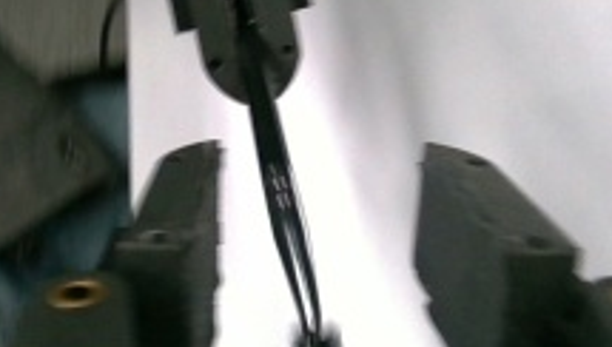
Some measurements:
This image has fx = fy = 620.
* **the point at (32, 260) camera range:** 12.2 in.
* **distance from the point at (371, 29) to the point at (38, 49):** 35.9 in.
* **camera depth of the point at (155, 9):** 10.3 in.
